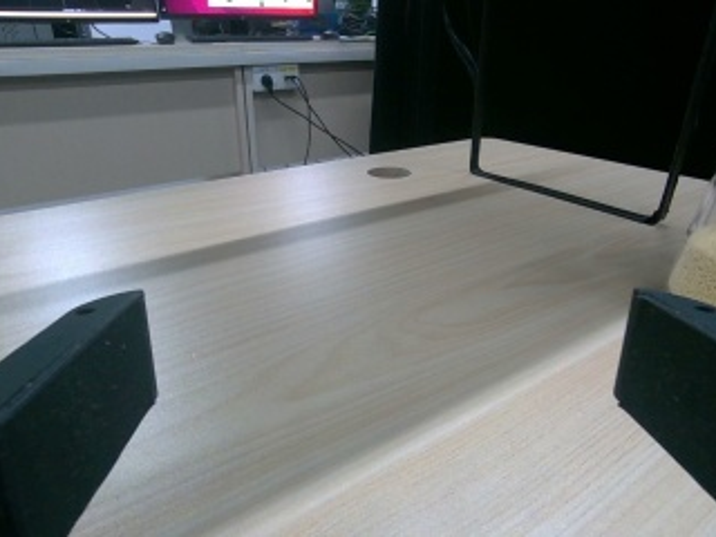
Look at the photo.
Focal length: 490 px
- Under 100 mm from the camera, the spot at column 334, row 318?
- nope
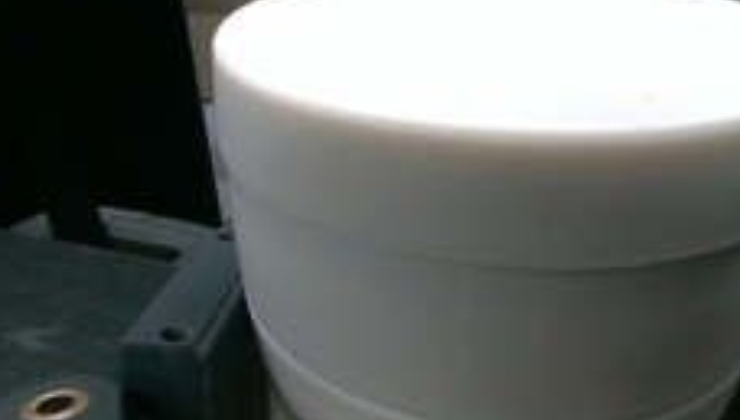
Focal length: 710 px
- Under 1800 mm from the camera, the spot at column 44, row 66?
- yep
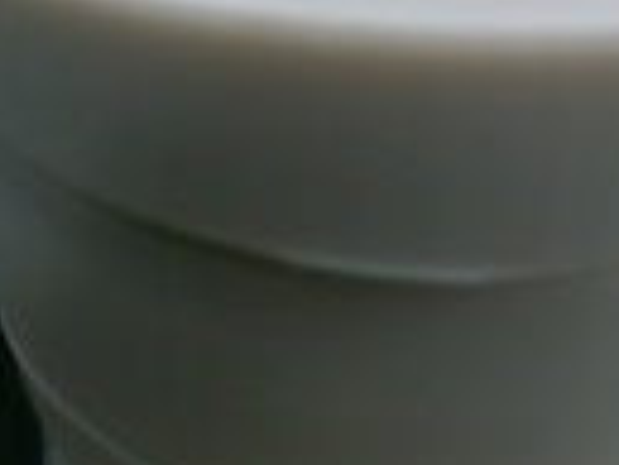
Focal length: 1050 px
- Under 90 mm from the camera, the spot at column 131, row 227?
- yep
